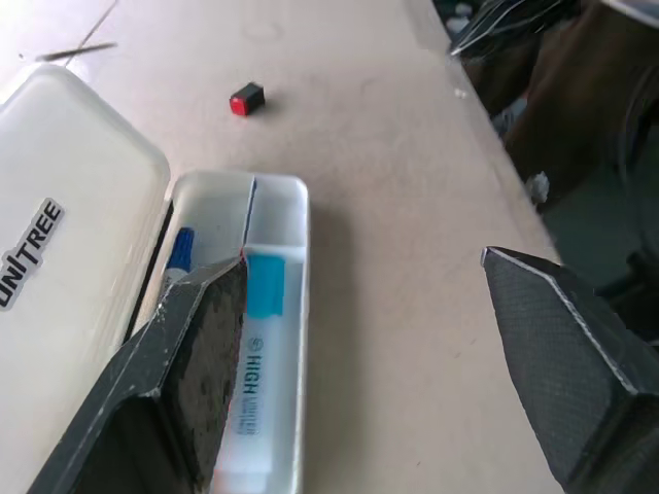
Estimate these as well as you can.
What distance is the surface at (325,304) from the camera at?
8.4 inches

the surface at (366,286) or the surface at (18,304) nearer to camera
the surface at (18,304)

The surface at (491,208) or the surface at (544,395): which one is nearer the camera?
the surface at (544,395)

From where this photo was taken, how far away is the surface at (335,403)?
7.0 inches

